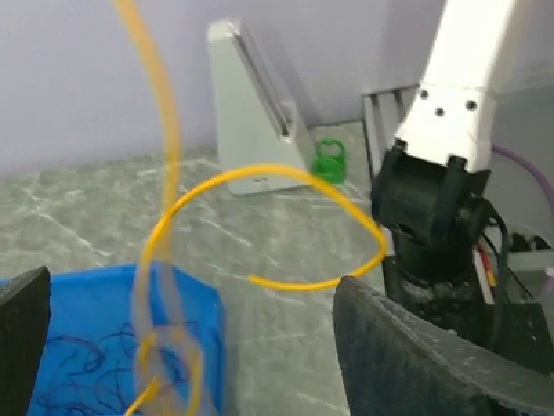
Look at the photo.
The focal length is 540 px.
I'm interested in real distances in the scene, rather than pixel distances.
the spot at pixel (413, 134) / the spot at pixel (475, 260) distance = 174 mm
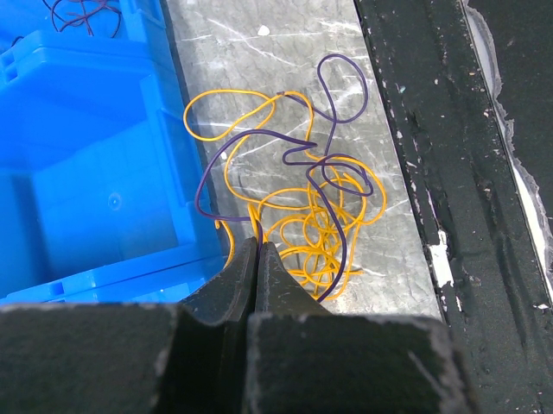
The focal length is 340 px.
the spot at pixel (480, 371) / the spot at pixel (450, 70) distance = 204 mm
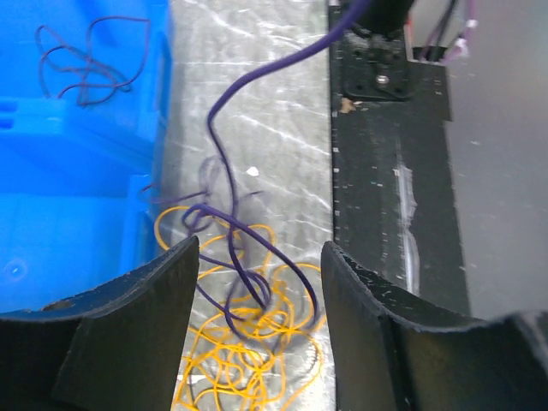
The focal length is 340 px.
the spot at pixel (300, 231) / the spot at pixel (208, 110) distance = 146 mm
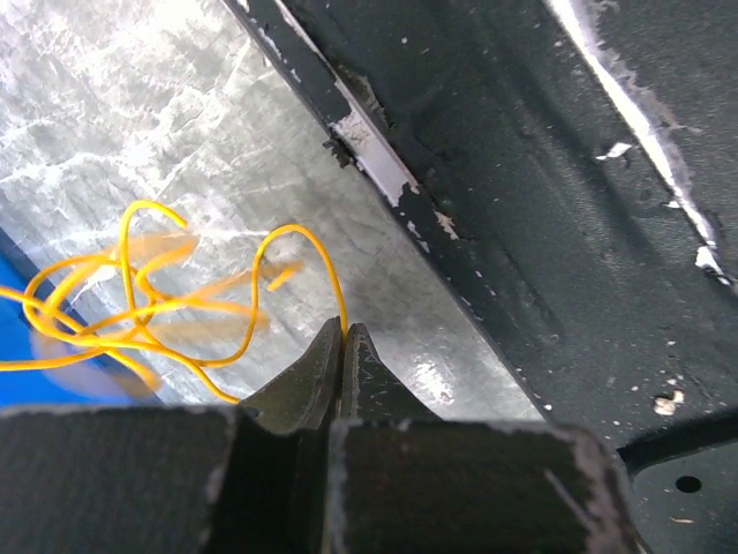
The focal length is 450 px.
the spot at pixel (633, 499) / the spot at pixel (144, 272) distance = 190 mm
